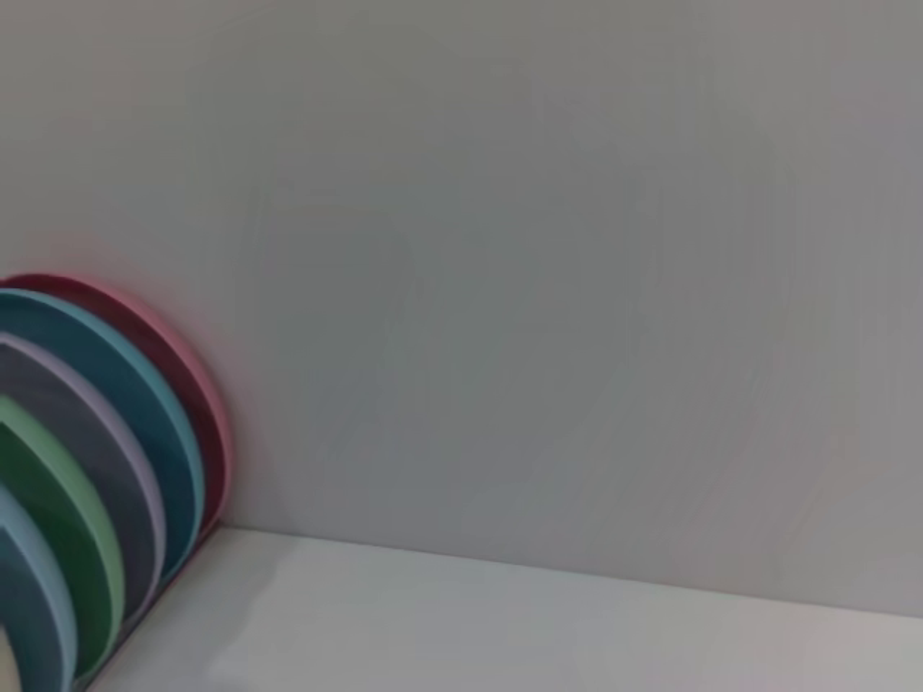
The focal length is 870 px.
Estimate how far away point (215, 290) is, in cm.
47.2
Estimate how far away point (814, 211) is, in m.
0.37
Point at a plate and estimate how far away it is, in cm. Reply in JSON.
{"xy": [36, 381], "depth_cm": 42.9}
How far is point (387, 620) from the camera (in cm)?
49.7
